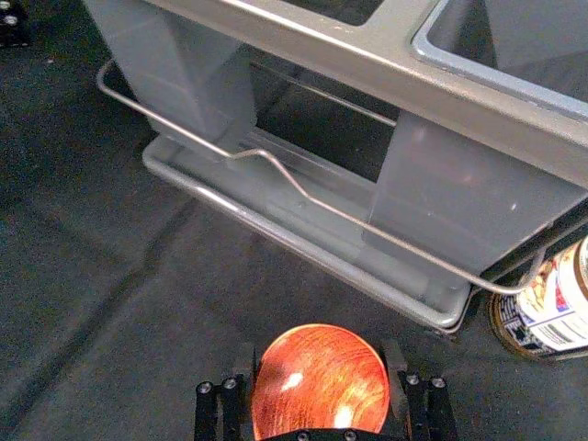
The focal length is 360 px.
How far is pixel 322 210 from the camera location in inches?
9.40

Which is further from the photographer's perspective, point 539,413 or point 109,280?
point 109,280

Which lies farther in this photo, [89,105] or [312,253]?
[89,105]

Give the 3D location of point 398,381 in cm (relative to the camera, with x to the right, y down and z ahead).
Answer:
(4.0, 6.1, 13.7)

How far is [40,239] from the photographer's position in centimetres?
24.8

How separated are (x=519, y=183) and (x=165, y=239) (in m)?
0.209

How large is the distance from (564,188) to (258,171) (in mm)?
183

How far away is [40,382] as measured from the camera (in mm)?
213

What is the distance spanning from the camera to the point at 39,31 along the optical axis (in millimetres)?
339

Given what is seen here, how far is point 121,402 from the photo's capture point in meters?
0.207

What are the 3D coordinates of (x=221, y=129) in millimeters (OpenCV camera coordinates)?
(-40, -51, 201)

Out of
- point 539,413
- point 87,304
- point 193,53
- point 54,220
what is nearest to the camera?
point 193,53

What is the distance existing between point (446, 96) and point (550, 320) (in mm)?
134

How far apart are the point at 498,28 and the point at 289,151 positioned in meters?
0.160

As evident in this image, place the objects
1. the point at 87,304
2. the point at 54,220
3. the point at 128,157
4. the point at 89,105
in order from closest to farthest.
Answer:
the point at 87,304
the point at 54,220
the point at 128,157
the point at 89,105

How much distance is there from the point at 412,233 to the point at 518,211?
0.050 meters

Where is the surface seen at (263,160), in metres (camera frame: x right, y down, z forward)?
(-0.021, -0.043, 0.257)

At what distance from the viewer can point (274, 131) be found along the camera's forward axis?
28.6cm

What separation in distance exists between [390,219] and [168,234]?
15.4 centimetres

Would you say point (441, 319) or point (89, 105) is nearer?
point (441, 319)

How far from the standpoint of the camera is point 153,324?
22.4 centimetres

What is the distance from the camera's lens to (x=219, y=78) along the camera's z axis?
175mm

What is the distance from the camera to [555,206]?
0.109 m
